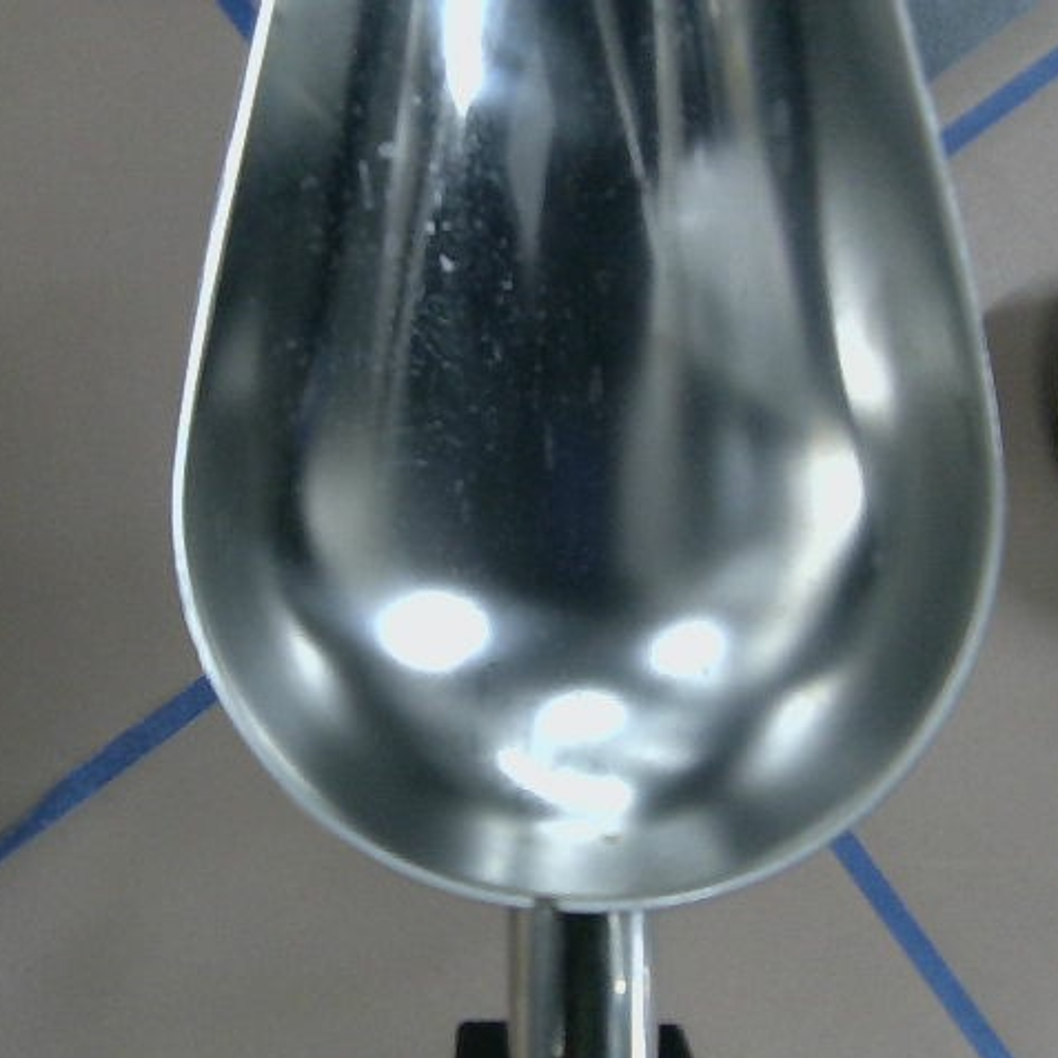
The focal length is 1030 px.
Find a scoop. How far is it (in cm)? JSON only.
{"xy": [586, 460], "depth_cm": 16.0}
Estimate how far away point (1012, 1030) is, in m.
0.376
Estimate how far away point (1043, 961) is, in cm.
38.0
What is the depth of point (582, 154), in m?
0.162
